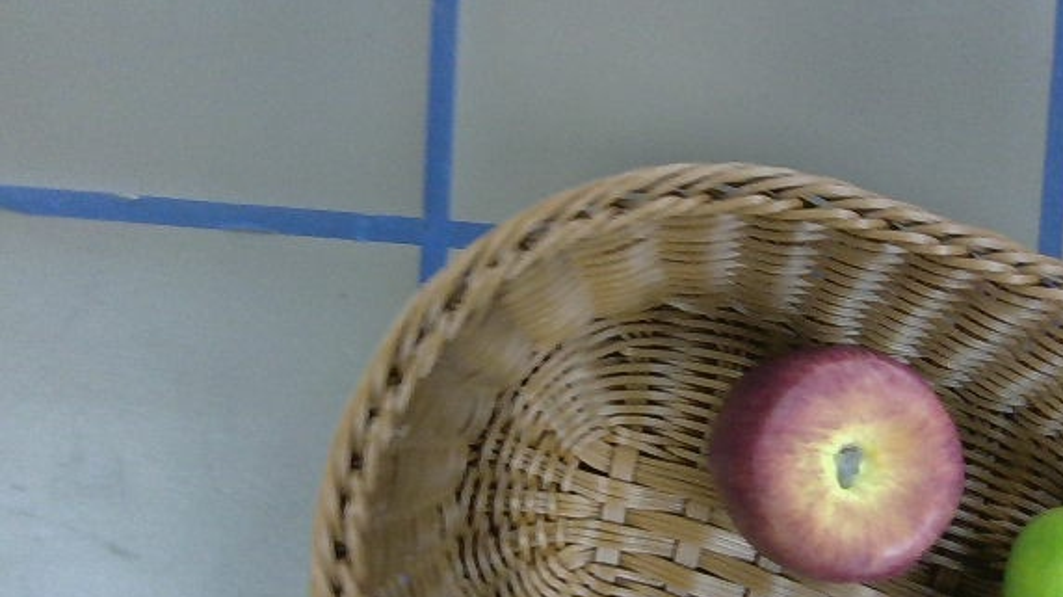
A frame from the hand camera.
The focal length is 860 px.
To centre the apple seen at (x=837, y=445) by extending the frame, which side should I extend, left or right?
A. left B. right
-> B
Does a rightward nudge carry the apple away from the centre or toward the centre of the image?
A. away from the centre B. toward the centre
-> A
